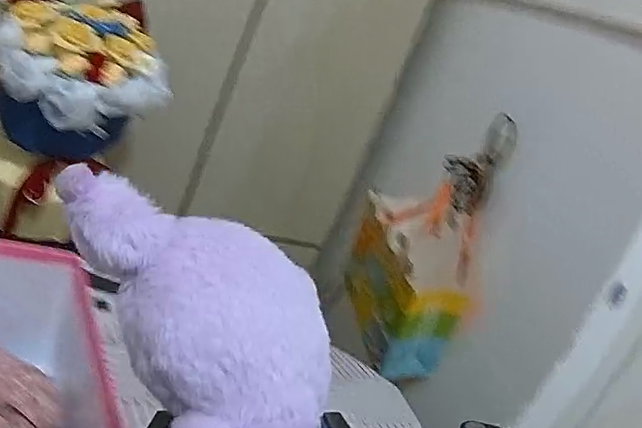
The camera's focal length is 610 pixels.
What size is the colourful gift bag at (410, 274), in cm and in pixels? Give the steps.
Real span ~ 29.9 cm
Endpoints: (409, 378), (411, 199)
Span in the image = sqrt((411 - 409)**2 + (378 - 199)**2) = 179 px
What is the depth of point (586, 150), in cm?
77.0
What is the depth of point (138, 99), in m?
0.779
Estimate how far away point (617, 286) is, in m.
0.714
